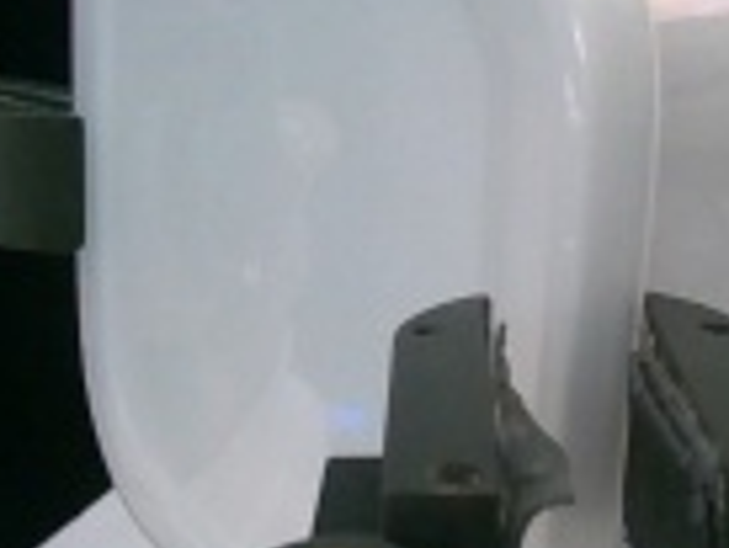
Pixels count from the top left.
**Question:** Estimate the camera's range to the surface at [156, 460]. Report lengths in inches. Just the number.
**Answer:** 7.8

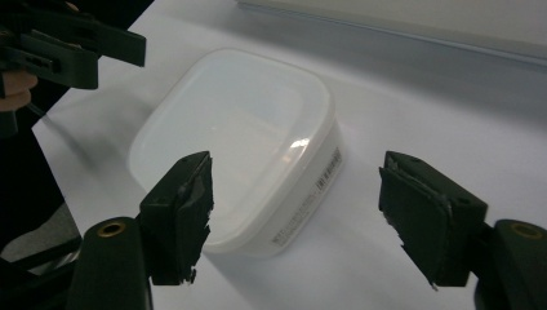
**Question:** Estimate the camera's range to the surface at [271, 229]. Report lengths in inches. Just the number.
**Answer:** 6.0

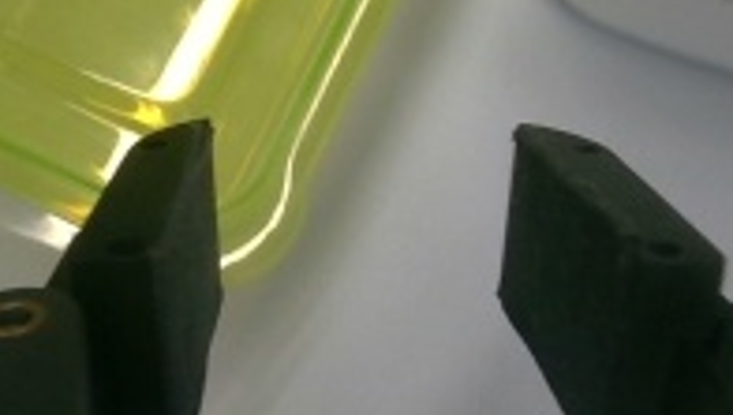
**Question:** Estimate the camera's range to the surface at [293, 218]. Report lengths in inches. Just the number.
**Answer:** 7.2

